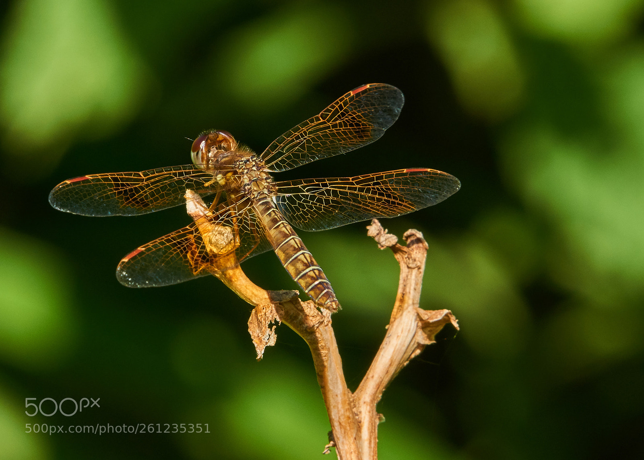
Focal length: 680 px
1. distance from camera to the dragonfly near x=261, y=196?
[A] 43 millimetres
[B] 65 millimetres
[A]
